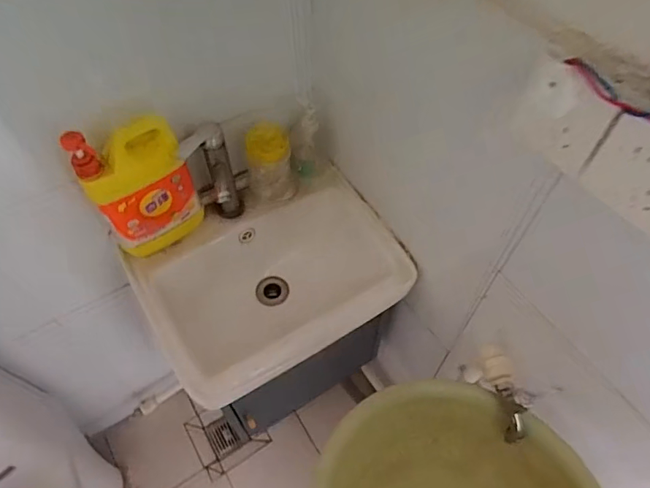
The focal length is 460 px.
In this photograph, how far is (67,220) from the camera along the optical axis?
107.5 cm

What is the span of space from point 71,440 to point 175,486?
1.296ft

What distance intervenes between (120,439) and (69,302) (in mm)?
499

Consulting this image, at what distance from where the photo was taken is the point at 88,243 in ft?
3.628

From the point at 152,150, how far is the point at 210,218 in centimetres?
20.5

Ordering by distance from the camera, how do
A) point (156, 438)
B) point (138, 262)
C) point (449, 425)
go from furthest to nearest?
point (156, 438) > point (138, 262) > point (449, 425)

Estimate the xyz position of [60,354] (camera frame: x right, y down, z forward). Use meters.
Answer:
(-0.589, 0.247, 1.036)

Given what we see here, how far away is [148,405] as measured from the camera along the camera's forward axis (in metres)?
1.288

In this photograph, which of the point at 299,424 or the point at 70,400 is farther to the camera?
the point at 299,424

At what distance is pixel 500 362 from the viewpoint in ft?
2.178

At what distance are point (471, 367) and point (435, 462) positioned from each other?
15.4cm

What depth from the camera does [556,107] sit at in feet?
1.366

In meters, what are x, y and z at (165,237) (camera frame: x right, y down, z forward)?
(-0.274, -0.011, 0.797)

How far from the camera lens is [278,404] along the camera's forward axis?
1.358m

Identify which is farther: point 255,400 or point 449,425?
point 255,400

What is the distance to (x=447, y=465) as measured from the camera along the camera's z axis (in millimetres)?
691

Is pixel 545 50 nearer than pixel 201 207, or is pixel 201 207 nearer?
pixel 545 50

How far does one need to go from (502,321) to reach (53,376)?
93.8 centimetres

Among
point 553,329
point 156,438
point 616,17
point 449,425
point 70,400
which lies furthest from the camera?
point 156,438

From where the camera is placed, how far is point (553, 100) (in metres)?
0.414

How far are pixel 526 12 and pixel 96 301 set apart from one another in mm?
1069

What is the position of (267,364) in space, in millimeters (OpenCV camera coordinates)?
(-93, 196, 754)

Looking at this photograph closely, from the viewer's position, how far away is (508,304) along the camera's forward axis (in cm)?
63.4
